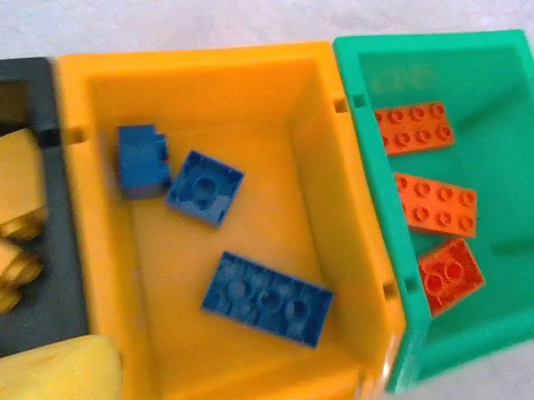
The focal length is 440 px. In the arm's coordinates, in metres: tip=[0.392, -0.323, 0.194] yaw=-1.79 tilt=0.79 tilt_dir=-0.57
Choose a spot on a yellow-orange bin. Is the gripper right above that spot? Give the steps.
Yellow-orange bin: pixel (209, 382)
Where the gripper would land: (238, 333)
Offset right in the image ~ -0.014 m
Offset up in the image ~ -0.025 m
Image right, in the arm's axes = (cos(yaw), sin(yaw)) = (cos(-1.79), sin(-1.79)) = (-0.217, -0.976)
Image up, in the arm's axes = (-sin(yaw), cos(yaw)) = (0.976, -0.217)
Move = offset right * image right + offset up * image up = -0.014 * (-0.217, -0.976) + (-0.025) * (0.976, -0.217) = (-0.021, 0.019) m
Target = tip + move = (0.392, -0.323) + (-0.021, 0.019) = (0.371, -0.304) m
Length of the move = sqrt((-0.021)**2 + 0.019**2) = 0.028 m
Lined up (within 0.02 m)? 0.028 >= 0.02, so no
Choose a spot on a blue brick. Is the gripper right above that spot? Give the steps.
Blue brick: pixel (251, 293)
Where the gripper would land: (238, 333)
Offset right in the image ~ 0.004 m
Offset up in the image ~ 0.020 m
Image right, in the arm's axes = (cos(yaw), sin(yaw)) = (cos(-1.79), sin(-1.79)) = (-0.217, -0.976)
Image up, in the arm's axes = (-sin(yaw), cos(yaw)) = (0.976, -0.217)
Move = offset right * image right + offset up * image up = 0.004 * (-0.217, -0.976) + 0.020 * (0.976, -0.217) = (0.019, -0.008) m
Target = tip + move = (0.392, -0.323) + (0.019, -0.008) = (0.411, -0.331) m
Length of the move = sqrt(0.019**2 + (-0.008)**2) = 0.021 m
Lined up (within 0.02 m)? 0.021 >= 0.02, so no
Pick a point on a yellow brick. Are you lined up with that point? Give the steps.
Yellow brick: pixel (13, 196)
Where the gripper would land: (238, 333)
Offset right in the image ~ -0.108 m
Offset up in the image ~ 0.062 m
Image right, in the arm's axes = (cos(yaw), sin(yaw)) = (cos(-1.79), sin(-1.79)) = (-0.217, -0.976)
Image up, in the arm's axes = (-sin(yaw), cos(yaw)) = (0.976, -0.217)
Move = offset right * image right + offset up * image up = -0.108 * (-0.217, -0.976) + 0.062 * (0.976, -0.217) = (0.084, 0.092) m
Target = tip + move = (0.392, -0.323) + (0.084, 0.092) = (0.476, -0.231) m
Length of the move = sqrt(0.084**2 + 0.092**2) = 0.125 m
Lined up (within 0.02 m)? 0.125 >= 0.02, so no
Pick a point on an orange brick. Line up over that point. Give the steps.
Orange brick: pixel (417, 127)
Where the gripper would land: (238, 333)
Offset right in the image ~ 0.110 m
Offset up in the image ~ 0.131 m
Image right, in the arm's axes = (cos(yaw), sin(yaw)) = (cos(-1.79), sin(-1.79)) = (-0.217, -0.976)
Image up, in the arm's axes = (-sin(yaw), cos(yaw)) = (0.976, -0.217)
Move = offset right * image right + offset up * image up = 0.110 * (-0.217, -0.976) + 0.131 * (0.976, -0.217) = (0.104, -0.136) m
Target = tip + move = (0.392, -0.323) + (0.104, -0.136) = (0.496, -0.459) m
Length of the move = sqrt(0.104**2 + (-0.136)**2) = 0.171 m
Lined up already (within 0.02 m)? 0.171 >= 0.02, so no
